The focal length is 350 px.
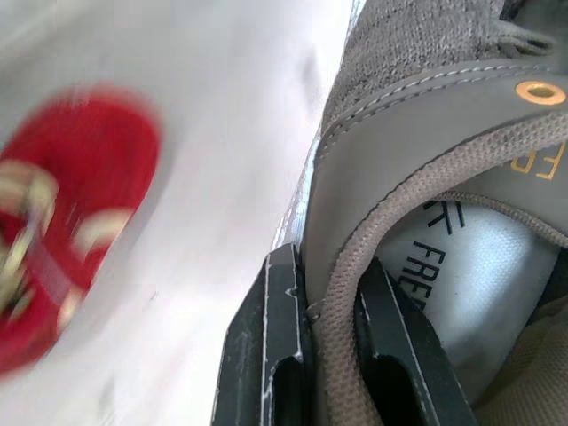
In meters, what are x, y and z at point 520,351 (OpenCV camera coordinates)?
(0.059, 0.034, 0.085)

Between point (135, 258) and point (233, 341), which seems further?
point (135, 258)

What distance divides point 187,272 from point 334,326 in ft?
0.54

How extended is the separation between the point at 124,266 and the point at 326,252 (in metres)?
0.17

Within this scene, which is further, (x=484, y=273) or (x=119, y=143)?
(x=119, y=143)

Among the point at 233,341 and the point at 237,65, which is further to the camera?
the point at 237,65

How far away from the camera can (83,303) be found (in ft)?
0.61

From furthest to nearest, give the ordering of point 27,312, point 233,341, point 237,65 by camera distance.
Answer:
1. point 237,65
2. point 27,312
3. point 233,341

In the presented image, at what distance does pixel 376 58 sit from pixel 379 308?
0.06 meters

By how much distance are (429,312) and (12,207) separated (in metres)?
0.20

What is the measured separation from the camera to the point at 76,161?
203 millimetres

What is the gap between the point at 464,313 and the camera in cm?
9.2

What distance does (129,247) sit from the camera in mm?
202

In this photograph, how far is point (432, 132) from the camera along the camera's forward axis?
63mm

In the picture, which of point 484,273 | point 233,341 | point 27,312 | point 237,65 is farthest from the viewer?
point 237,65

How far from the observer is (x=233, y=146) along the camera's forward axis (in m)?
0.25

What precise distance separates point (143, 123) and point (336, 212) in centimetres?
19.7

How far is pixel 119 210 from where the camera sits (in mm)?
205

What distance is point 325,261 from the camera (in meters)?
0.07

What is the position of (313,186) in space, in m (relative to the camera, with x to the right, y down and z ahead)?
(0.007, -0.006, 0.077)

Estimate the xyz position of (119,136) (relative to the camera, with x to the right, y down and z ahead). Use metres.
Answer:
(-0.103, -0.049, 0.217)

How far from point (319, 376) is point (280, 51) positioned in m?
0.28

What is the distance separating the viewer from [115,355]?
184mm
